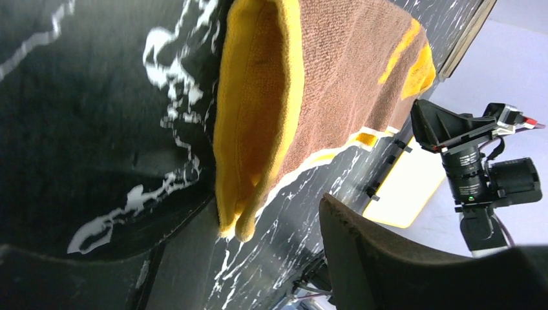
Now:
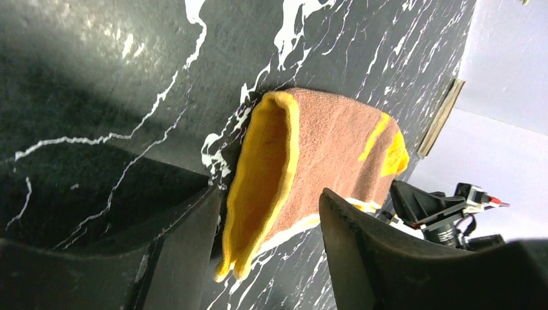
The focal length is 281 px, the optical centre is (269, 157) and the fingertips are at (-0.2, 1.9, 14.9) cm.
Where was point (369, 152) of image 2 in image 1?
[391, 73]
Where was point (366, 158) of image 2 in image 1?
[387, 80]
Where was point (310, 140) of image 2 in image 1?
[320, 54]
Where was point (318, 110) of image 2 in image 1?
[331, 8]
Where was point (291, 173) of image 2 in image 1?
[294, 105]
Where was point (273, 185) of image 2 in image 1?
[273, 121]
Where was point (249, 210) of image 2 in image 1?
[244, 153]
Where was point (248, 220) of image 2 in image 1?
[246, 165]
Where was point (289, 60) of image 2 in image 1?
out of view
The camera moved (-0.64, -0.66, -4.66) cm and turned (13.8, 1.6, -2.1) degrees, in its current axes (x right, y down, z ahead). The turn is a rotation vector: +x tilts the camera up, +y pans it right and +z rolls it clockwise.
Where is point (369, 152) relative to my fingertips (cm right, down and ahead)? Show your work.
Same point in image 1: (391, 73)
Lens distortion: small
Without the rotation = (391, 73) rotated by (-13.8, -1.6, 2.1) degrees = (379, 148)
Disparity in x = 379 - 369 = 10 px
Pixels from centre = 379 - 269 = 110 px
Depth = (focal length * move right - pixels from centre * move ahead) / disparity = (281 * (-0.64) - 110 * (-4.66)) / 10 = (-179.84 - (-512.6)) / 10 = 332.76 / 10 = 33.3 cm
Right of the camera = (x - centre x) * depth / focal length = (369 - 269) * 33.3 / 281 = 11.9 cm
Down from the camera = (y - centre y) * depth / focal length = (152 - 157) * 33.3 / 281 = -0.6 cm
Offset = (right, down, depth) - fingertips = (11.9, -0.6, 33.3) - (-0.2, 1.9, 14.9) = (12.1, -2.5, 18.4) cm
Would the fingertips close on that exact spot? no
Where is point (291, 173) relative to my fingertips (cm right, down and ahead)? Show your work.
Same point in image 1: (294, 105)
Lens distortion: small
Without the rotation = (294, 105) rotated by (-13.8, -1.6, 2.1) degrees = (286, 174)
Disparity in x = 286 - 291 = -5 px, too small to triangulate
Estimated depth ≈ 15.9 cm
Right of the camera = (x - centre x) * depth / focal length = (291 - 269) * 15.9 / 281 = 1.2 cm
Down from the camera = (y - centre y) * depth / focal length = (173 - 157) * 15.9 / 281 = 0.9 cm
Offset = (right, down, depth) - fingertips = (1.2, 0.9, 15.9) - (-0.2, 1.9, 14.9) = (1.4, -1.0, 1.0) cm
Would the fingertips close on that exact spot? maybe
